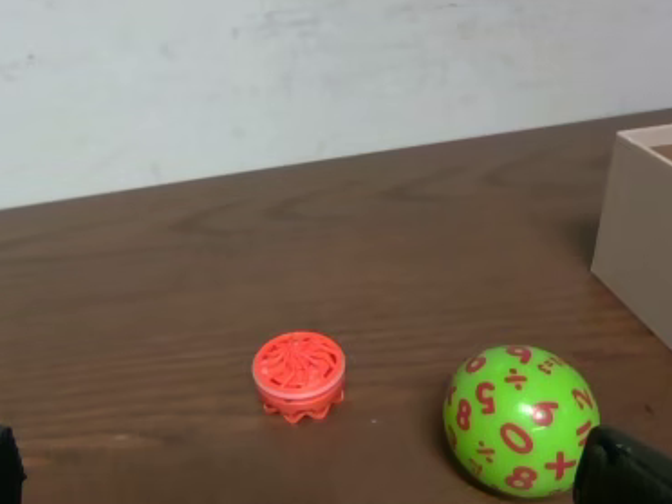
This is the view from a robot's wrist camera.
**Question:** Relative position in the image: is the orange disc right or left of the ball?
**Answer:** left

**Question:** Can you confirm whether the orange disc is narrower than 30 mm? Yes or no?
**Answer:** no

